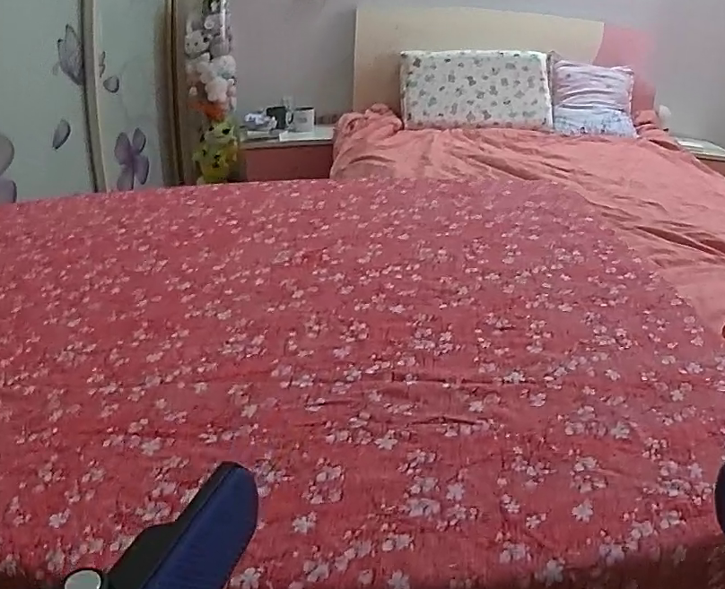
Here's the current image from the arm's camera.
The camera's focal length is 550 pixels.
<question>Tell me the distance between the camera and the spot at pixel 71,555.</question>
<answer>216 millimetres</answer>
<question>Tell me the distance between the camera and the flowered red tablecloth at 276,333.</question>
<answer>387 millimetres</answer>
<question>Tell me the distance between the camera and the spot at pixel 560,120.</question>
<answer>2287 millimetres</answer>
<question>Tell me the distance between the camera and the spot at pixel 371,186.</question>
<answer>697 millimetres</answer>
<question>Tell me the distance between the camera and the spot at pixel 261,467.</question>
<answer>272 millimetres</answer>
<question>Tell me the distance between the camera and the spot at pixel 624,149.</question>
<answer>2048 millimetres</answer>
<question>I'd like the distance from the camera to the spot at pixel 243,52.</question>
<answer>2448 millimetres</answer>
